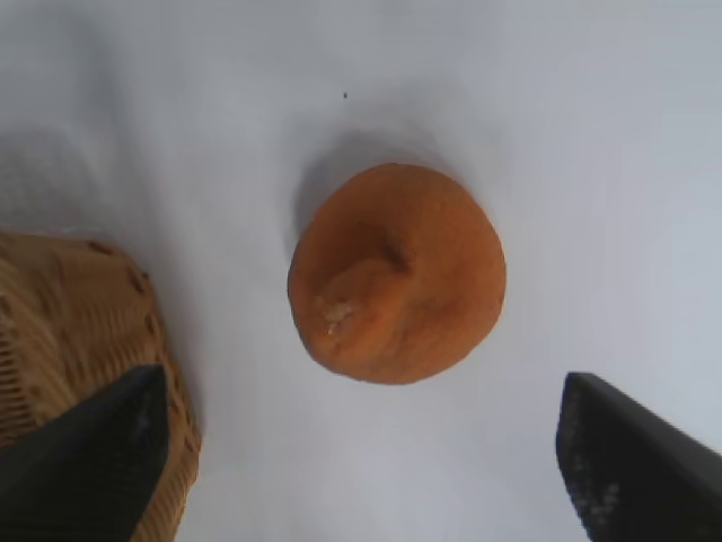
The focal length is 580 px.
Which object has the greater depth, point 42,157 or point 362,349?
point 42,157

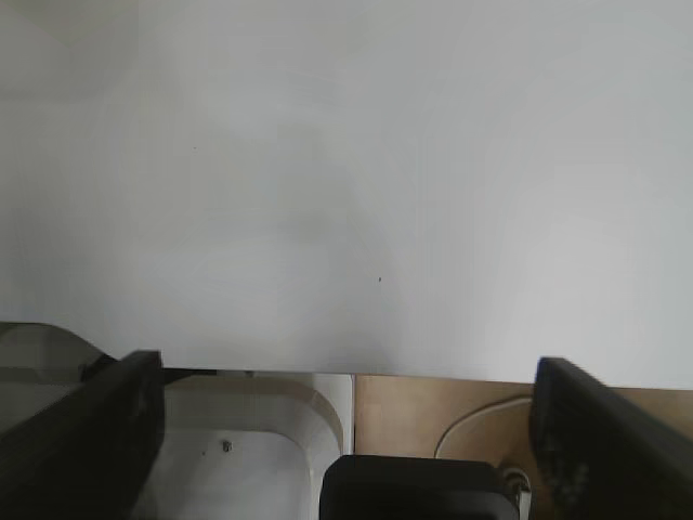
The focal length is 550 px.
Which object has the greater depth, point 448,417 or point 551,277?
point 448,417

